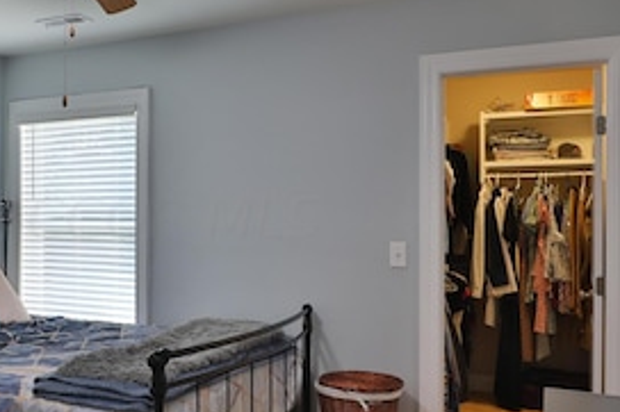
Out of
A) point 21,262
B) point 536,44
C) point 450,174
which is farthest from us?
point 450,174

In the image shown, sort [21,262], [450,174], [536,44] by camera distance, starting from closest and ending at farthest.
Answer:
[536,44] → [21,262] → [450,174]

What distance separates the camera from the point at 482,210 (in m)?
5.15

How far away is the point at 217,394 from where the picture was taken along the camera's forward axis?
2.67 m

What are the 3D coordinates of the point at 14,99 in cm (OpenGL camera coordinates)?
(-200, 73, -435)

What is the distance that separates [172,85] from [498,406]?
10.5 ft

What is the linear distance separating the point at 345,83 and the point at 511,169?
2.25 m

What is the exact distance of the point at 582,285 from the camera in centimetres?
515

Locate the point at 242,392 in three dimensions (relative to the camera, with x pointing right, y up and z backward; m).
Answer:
(-0.30, -0.80, -2.89)

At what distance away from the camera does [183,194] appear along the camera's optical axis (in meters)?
3.95

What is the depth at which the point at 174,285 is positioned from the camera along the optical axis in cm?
396

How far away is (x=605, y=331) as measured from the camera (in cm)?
332

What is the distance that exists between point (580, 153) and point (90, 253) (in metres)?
3.56

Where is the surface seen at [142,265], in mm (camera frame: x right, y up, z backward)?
(-1023, -360, -4011)

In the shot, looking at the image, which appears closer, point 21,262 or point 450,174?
point 21,262

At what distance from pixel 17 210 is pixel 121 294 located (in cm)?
99

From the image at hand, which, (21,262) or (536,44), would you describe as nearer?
(536,44)

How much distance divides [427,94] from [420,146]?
0.85ft

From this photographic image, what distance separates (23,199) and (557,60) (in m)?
3.23

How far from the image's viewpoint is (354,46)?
3.66 meters

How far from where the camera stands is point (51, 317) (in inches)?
160

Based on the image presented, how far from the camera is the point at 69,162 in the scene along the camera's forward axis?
14.0 ft
